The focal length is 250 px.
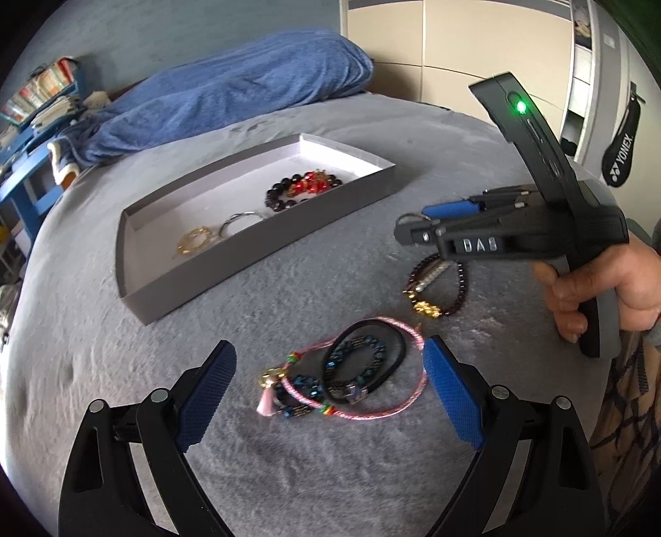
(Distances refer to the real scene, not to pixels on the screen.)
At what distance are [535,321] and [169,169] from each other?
24.38 inches

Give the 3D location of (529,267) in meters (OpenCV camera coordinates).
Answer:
(0.186, -0.006, 0.186)

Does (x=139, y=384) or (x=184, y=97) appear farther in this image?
(x=184, y=97)

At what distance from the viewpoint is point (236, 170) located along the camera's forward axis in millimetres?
323

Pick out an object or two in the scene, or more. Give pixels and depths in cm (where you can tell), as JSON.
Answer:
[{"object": "gold bracelet", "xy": [194, 241]}, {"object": "grey tray", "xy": [254, 257], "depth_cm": 20.1}, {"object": "blue blanket", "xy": [231, 98], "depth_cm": 71.8}, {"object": "silver ring bangle", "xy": [235, 218]}, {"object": "black-and-red bead bracelet", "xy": [304, 189]}, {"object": "grey bed cover", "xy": [288, 454], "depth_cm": 10.7}]

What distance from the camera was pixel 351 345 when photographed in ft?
0.490

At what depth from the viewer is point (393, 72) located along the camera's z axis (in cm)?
127.3

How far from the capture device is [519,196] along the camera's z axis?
14.2 centimetres

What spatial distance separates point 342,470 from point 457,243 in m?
0.138

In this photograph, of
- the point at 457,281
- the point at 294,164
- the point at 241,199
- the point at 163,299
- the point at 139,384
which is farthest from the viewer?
the point at 294,164

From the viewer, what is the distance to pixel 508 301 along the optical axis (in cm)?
16.4

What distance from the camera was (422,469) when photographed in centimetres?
9.5

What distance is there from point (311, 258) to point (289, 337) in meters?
0.073

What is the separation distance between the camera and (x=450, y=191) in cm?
28.5

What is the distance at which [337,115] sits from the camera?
0.614 metres

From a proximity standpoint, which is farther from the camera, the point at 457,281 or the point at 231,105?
the point at 231,105

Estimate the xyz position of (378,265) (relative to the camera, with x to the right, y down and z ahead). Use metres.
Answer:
(0.037, -0.006, 0.199)

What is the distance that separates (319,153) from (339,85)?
746 mm
